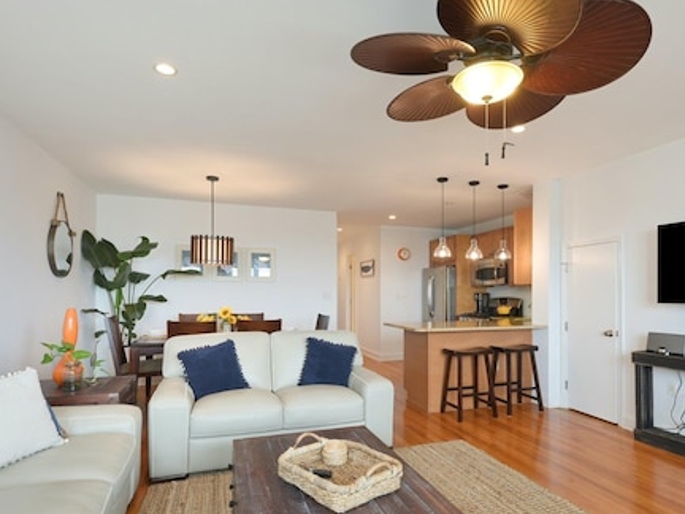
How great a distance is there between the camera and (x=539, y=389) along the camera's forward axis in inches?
173

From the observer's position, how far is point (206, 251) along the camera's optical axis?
4950 mm

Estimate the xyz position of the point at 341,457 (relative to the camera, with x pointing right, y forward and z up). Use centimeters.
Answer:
(0, 183, -88)

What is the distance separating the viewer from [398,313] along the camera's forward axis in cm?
794

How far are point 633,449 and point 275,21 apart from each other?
12.8ft

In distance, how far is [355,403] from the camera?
10.3 ft

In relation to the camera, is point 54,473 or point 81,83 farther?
point 81,83

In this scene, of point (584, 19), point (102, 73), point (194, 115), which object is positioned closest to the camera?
point (584, 19)

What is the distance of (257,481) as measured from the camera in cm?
178

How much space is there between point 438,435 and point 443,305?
12.7 feet

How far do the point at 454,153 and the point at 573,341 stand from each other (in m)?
2.46

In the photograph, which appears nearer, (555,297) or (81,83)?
(81,83)

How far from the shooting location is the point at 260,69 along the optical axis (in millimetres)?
2550

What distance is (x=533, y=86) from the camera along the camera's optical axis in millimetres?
1765

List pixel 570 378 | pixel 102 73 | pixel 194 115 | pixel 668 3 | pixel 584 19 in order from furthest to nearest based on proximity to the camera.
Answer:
pixel 570 378 → pixel 194 115 → pixel 102 73 → pixel 668 3 → pixel 584 19

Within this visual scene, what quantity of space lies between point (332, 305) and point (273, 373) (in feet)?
10.5

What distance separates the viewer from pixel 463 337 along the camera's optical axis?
4.65 m

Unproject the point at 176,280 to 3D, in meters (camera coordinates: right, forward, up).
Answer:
(-2.27, 6.18, -0.34)

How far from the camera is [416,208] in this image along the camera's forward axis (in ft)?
20.8

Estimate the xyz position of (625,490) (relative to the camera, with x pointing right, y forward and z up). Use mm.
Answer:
(1814, 2485, -1495)

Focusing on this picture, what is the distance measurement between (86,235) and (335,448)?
4.56m

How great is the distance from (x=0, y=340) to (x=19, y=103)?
1.66 m

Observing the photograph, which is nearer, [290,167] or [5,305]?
[5,305]
